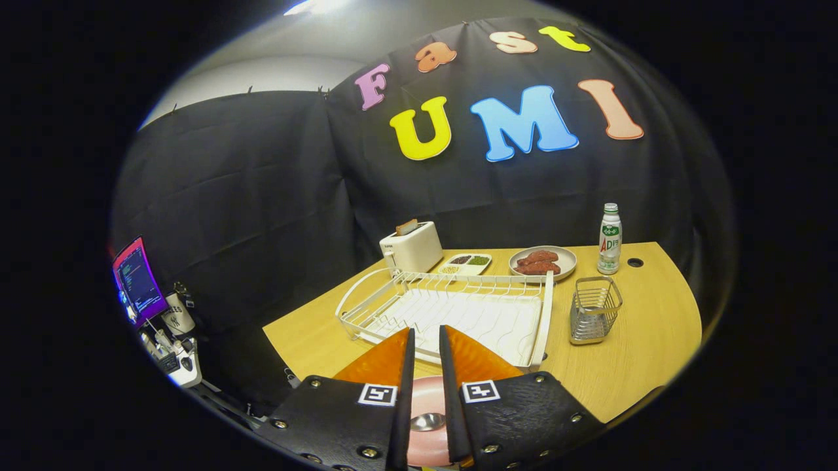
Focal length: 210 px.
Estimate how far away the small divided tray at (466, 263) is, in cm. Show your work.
Actual size ~ 16.8 cm
Opposite edges: (441, 264), (490, 264)
Apparent size = 490 - 441 = 49 px
Depth = focal length * actual size / apparent size = 210 * 16.8 / 49 = 72.0 cm
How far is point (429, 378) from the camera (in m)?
0.252
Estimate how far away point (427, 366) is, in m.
0.307
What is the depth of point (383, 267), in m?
0.897
